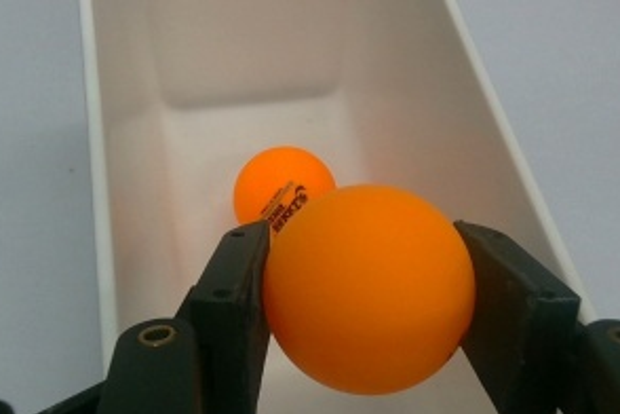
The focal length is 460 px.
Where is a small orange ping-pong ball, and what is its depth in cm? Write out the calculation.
Location: (285, 176)
Endpoints: (236, 218), (312, 157)
Size in the image = √((312 − 236)² + (218 − 157)²) = 97 px
Physical size ≈ 3.6 cm
Depth = focal length × physical size / size in the image = 460 × 3.6 / 97 = 17.1 cm
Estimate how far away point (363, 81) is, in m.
0.200
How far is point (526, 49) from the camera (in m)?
0.258
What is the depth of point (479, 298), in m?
0.088
